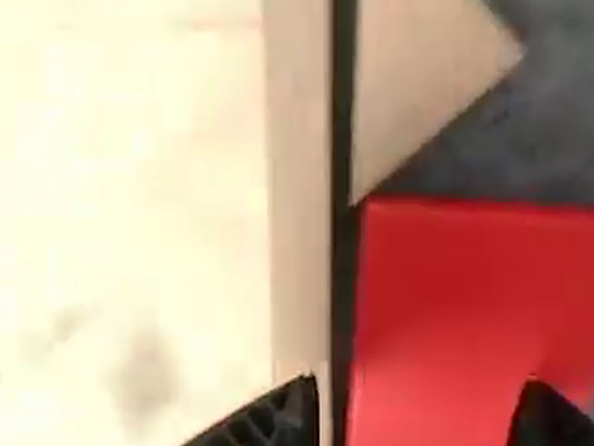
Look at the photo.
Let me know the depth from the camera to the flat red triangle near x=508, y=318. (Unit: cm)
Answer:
13.0 centimeters
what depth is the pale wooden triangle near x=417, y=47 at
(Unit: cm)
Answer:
12.1 centimeters
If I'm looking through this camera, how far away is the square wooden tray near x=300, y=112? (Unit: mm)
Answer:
126 millimeters
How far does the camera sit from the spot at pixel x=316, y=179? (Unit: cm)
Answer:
12.9 centimeters
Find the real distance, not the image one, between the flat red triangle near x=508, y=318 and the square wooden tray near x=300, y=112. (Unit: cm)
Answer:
4.7 centimeters
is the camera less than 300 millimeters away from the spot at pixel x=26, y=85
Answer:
Yes
